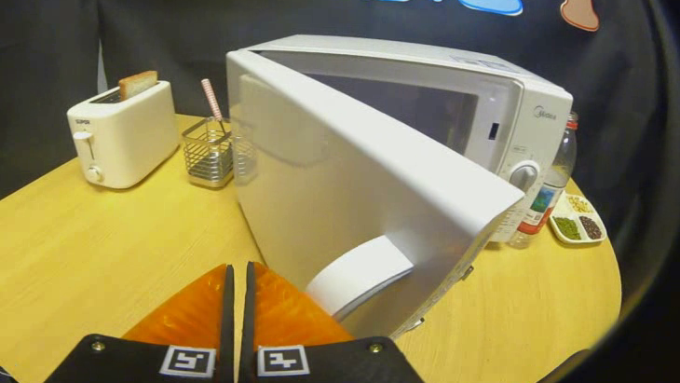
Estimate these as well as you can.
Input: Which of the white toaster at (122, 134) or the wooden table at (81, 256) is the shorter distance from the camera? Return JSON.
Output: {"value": "wooden table"}
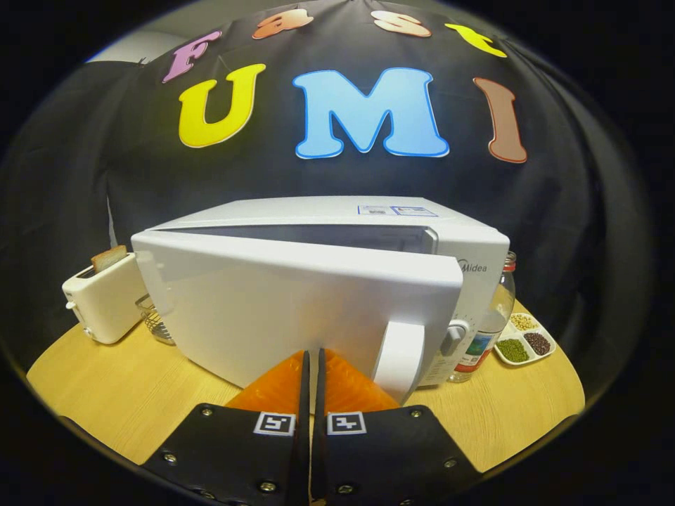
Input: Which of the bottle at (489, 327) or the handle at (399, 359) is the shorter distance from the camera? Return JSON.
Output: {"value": "handle"}
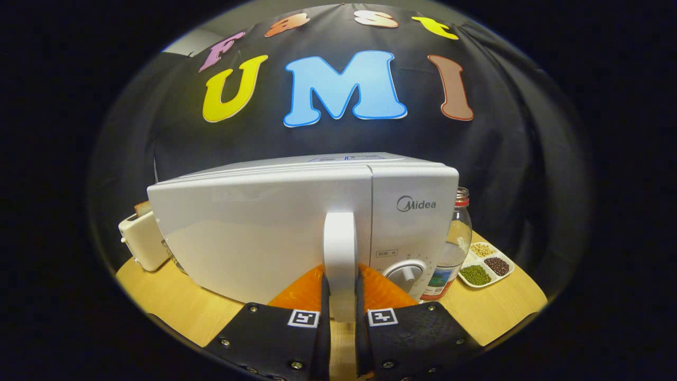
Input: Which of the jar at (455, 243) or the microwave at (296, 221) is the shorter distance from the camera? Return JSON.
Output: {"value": "microwave"}
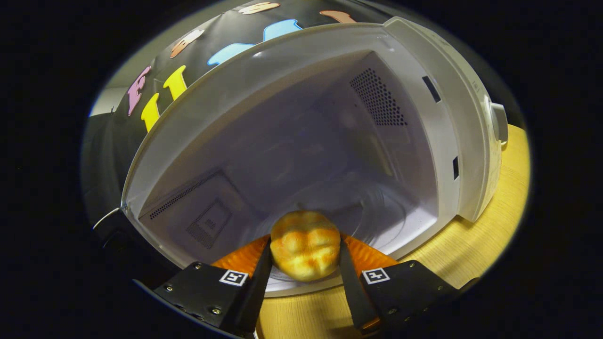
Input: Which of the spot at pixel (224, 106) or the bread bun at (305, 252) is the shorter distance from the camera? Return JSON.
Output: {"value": "spot at pixel (224, 106)"}
